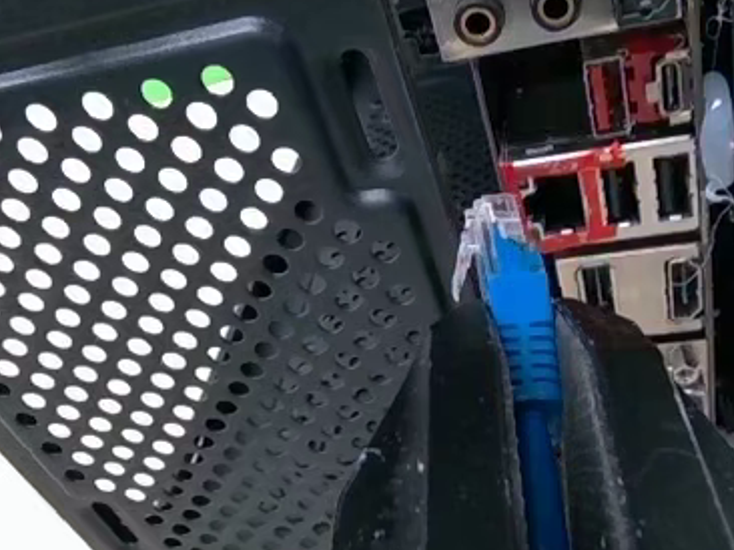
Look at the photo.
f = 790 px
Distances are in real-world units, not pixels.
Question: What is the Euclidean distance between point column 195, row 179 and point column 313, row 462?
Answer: About 8.0 centimetres

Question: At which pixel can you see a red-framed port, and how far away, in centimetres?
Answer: column 560, row 201, 13.7 centimetres

